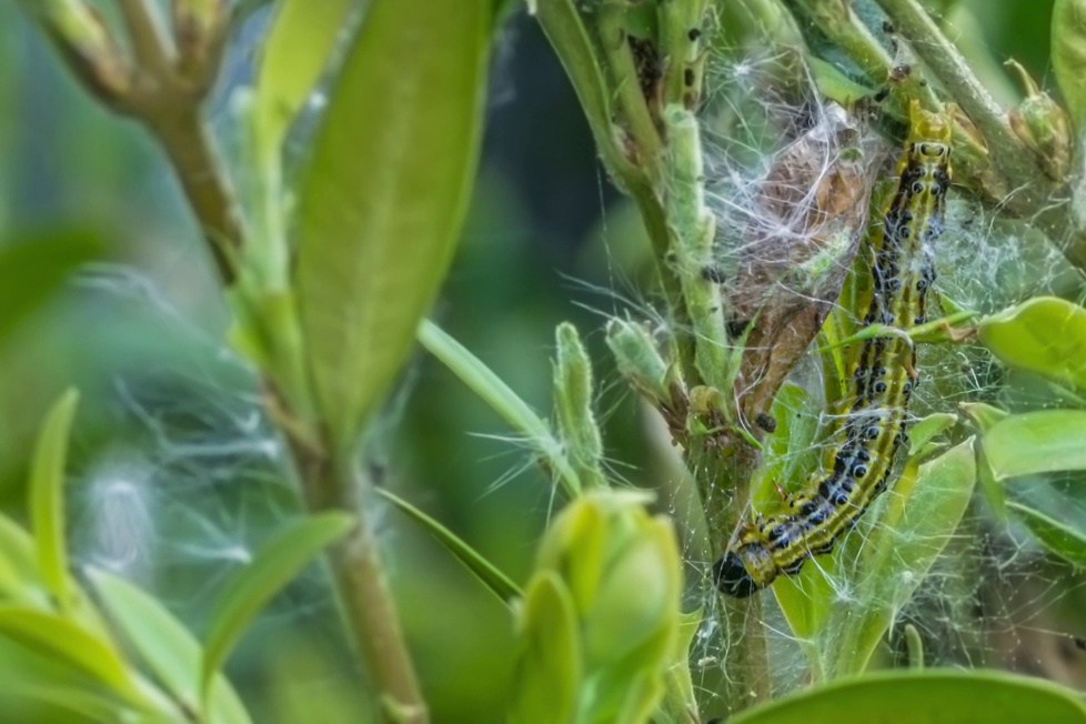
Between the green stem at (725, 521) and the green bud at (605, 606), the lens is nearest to the green bud.
